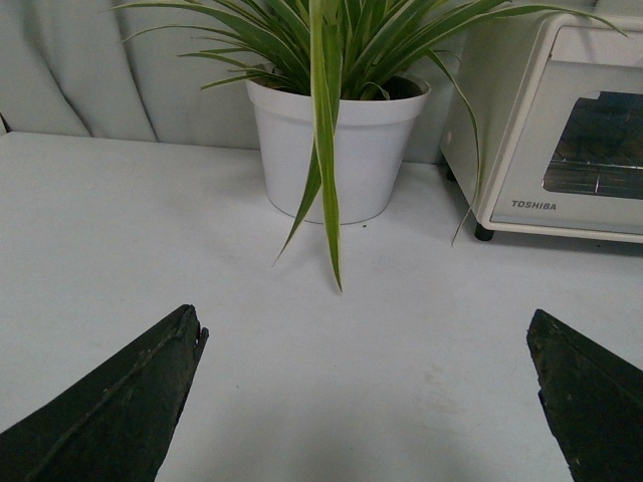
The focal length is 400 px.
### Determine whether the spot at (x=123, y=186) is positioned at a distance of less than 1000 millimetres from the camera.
Yes

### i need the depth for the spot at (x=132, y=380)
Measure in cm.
The camera is 7.0 centimetres from the spot at (x=132, y=380).

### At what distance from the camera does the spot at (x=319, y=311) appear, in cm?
The spot at (x=319, y=311) sits about 30.3 centimetres away.

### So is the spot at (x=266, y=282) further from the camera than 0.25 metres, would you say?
Yes

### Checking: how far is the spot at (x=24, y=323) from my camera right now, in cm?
The depth is 27.5 centimetres.

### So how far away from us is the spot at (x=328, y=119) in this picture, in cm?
The depth is 26.4 centimetres.

